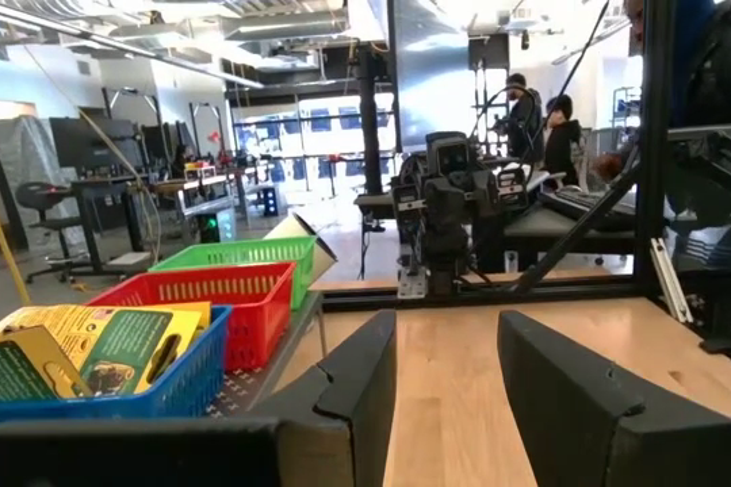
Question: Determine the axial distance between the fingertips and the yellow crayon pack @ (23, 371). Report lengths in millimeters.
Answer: Approximately 88 mm

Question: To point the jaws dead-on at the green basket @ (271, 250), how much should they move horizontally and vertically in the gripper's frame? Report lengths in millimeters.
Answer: Left by 170 mm, then down by 121 mm

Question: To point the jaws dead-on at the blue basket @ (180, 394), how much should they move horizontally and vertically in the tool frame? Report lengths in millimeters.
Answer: Left by 139 mm, then down by 106 mm

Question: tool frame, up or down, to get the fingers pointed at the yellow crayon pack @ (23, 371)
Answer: Down

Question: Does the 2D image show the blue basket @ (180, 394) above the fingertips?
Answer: No

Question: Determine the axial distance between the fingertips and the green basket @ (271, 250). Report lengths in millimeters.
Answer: Approximately 381 mm

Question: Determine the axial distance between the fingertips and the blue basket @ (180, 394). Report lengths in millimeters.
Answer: Approximately 105 mm

